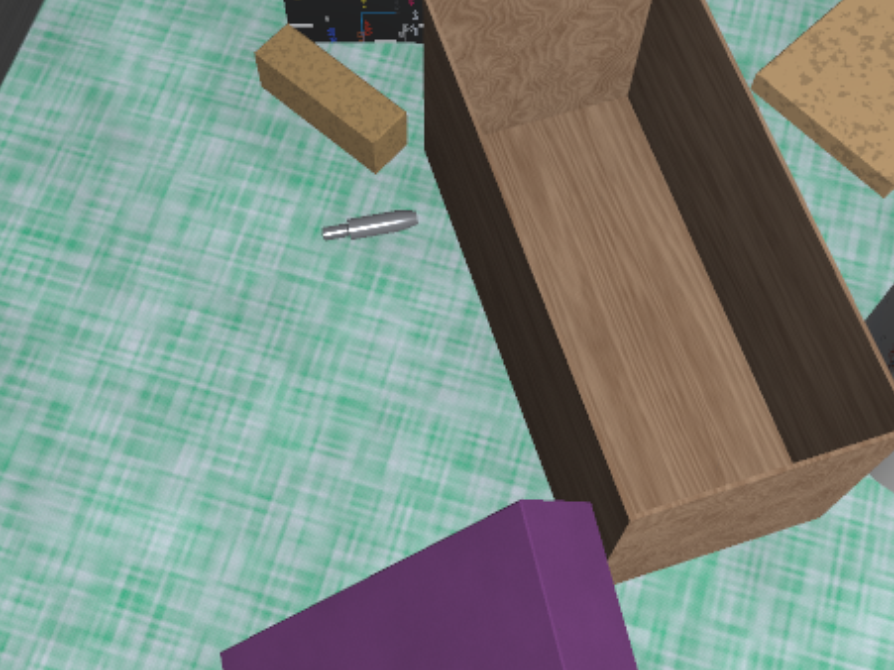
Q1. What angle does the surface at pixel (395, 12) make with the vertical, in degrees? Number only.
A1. 0

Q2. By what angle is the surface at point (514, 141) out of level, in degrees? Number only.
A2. 0

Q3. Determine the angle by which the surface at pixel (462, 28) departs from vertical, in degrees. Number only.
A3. 0

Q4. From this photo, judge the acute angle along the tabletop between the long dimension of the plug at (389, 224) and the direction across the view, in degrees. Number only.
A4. 12

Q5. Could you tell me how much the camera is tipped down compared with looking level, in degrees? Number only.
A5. 66

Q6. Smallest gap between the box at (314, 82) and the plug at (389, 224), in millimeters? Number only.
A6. 21

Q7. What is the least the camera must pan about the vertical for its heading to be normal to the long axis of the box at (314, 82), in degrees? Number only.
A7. 41

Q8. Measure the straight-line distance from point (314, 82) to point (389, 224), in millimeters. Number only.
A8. 67

